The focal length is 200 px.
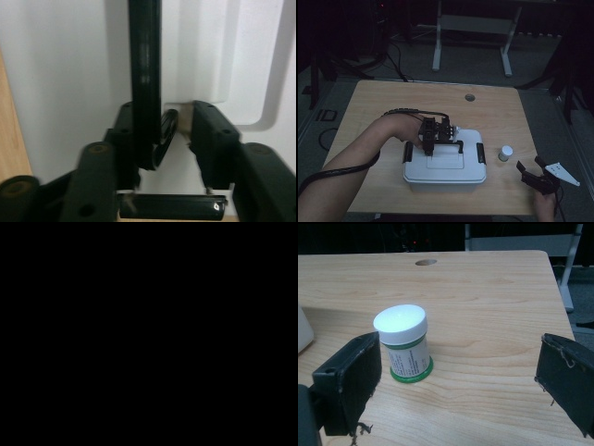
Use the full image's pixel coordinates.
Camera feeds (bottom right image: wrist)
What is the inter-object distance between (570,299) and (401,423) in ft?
4.73

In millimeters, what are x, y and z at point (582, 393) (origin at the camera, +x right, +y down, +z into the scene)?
(47, 20, 70)

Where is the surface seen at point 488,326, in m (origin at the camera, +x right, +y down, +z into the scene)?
(0.049, -0.010, 0.230)

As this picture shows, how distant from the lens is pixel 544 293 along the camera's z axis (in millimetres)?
283

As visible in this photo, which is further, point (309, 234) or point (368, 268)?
point (309, 234)

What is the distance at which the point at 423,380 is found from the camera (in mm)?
172

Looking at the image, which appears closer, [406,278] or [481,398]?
[481,398]

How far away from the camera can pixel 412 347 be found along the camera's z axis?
0.496ft

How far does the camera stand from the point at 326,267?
0.48 meters

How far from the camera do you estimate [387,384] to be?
17.1 cm

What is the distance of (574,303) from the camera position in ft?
4.44

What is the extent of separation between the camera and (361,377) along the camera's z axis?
0.08 metres

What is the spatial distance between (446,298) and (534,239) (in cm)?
126.7

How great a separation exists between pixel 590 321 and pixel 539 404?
1.29 m

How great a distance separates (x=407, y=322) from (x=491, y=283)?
0.22 m

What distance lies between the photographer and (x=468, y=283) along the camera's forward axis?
1.086 feet

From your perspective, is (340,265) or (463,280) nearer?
(463,280)
